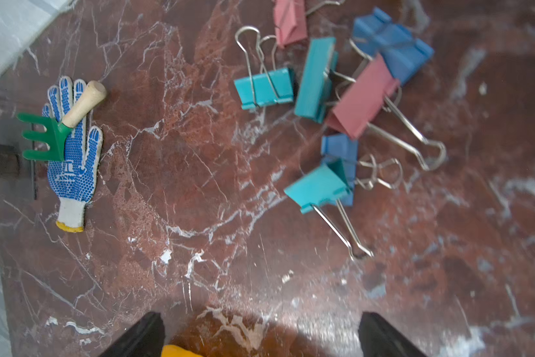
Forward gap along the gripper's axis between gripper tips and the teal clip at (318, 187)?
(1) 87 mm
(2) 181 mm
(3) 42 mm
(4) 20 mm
1
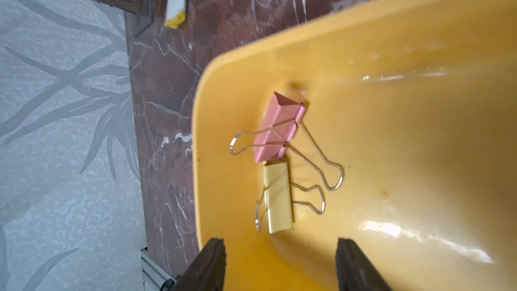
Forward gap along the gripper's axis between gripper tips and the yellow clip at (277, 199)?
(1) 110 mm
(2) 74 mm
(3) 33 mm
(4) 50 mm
2
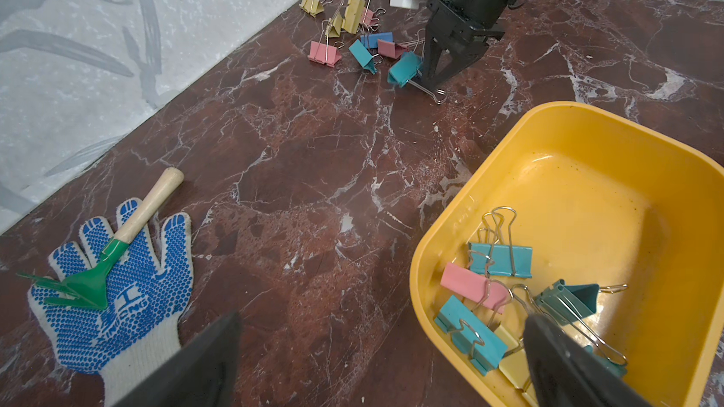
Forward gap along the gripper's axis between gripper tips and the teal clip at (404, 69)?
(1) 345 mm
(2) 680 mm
1
